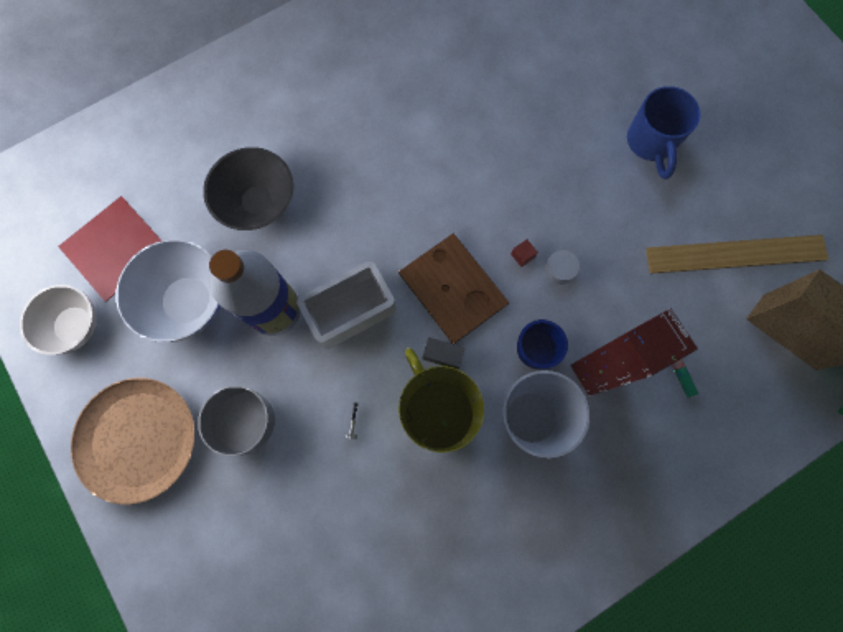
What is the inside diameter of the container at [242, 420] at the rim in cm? 7.6
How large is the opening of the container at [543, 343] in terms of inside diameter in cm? 5.1
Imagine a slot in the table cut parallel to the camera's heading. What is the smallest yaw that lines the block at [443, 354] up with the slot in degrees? 71
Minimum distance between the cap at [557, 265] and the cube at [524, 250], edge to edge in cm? 1.6
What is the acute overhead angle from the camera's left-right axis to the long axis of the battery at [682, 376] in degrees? 70
